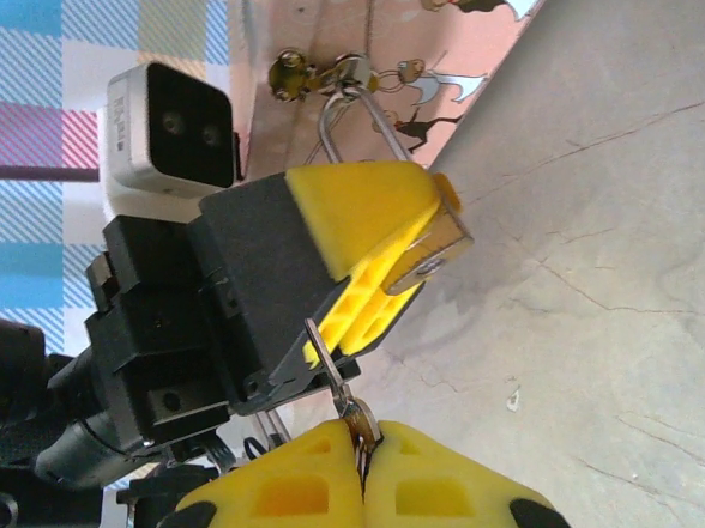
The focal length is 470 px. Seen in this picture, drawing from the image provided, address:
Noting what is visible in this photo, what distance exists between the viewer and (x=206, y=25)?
2.169 feet

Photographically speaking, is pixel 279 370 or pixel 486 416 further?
pixel 486 416

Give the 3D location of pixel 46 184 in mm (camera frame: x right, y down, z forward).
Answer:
(-396, -102, 607)

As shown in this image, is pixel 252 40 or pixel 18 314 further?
pixel 18 314

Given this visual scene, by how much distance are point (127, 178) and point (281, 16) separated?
0.251 ft

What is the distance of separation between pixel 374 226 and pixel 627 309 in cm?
7.7

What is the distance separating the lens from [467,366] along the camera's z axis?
203 mm

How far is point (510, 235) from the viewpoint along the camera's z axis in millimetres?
179

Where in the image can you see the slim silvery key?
(332, 369)

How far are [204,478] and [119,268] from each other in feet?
1.072

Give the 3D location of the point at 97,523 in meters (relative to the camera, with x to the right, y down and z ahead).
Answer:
(-0.119, 0.121, 0.215)

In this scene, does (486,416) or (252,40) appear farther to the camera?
(486,416)

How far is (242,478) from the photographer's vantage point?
7.0 centimetres

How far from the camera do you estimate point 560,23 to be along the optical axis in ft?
0.520

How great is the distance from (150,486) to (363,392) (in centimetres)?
20.9

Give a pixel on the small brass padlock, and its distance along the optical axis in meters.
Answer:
[441,252], 0.131 meters

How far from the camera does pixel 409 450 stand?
3.09 inches

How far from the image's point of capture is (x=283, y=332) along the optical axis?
125 millimetres

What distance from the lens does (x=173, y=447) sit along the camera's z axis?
169mm
